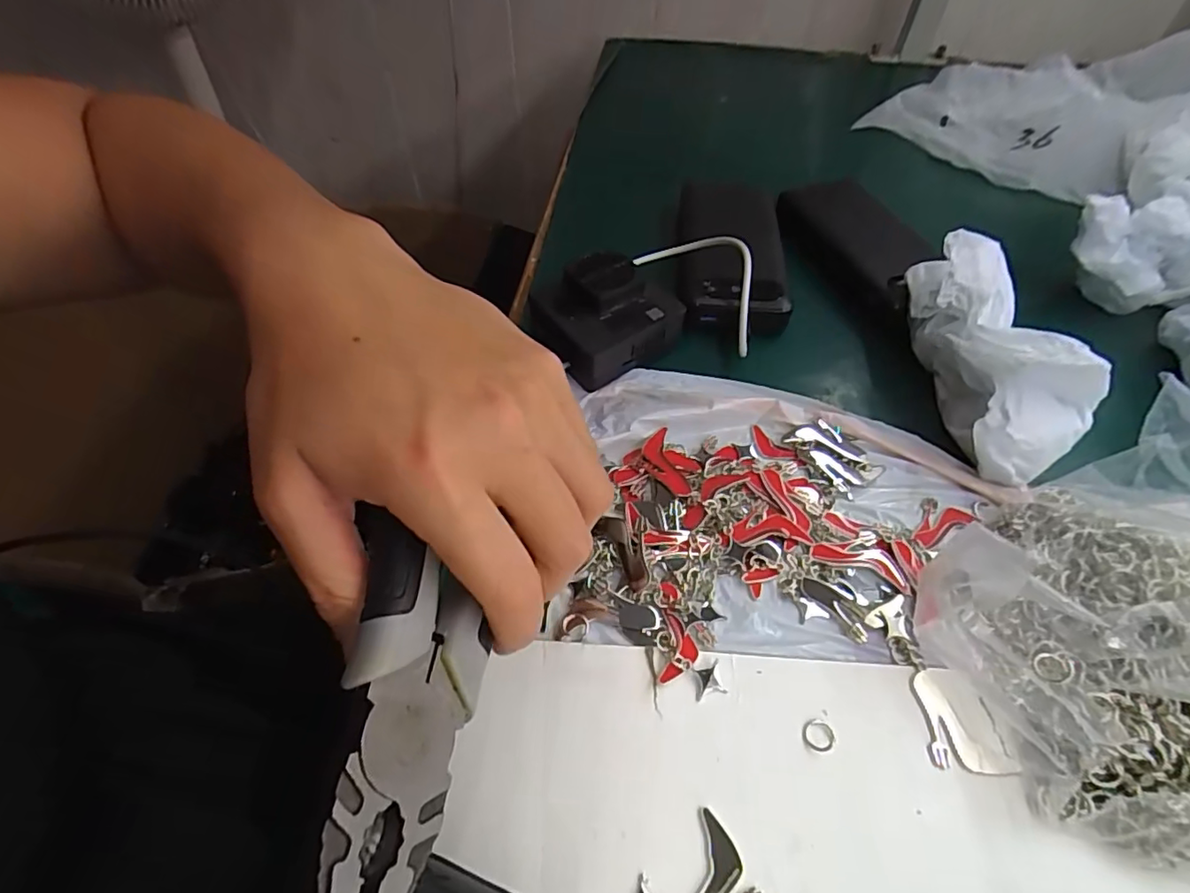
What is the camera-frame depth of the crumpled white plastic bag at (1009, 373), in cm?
32.5
